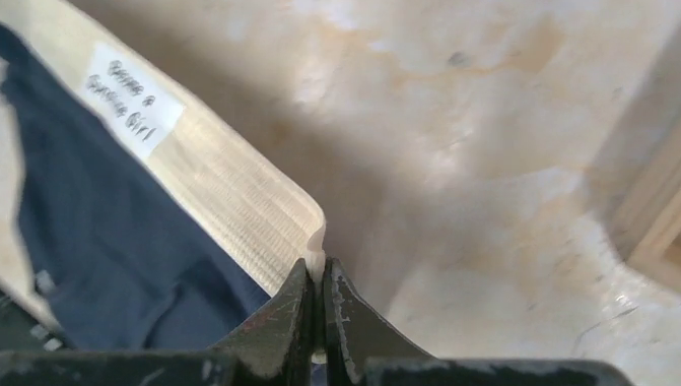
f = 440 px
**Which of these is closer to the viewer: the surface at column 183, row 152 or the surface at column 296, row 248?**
surface at column 296, row 248

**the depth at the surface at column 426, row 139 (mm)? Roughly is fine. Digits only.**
182

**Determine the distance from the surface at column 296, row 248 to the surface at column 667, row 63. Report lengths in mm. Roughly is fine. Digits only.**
136

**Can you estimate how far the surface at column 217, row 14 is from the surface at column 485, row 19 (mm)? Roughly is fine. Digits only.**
126

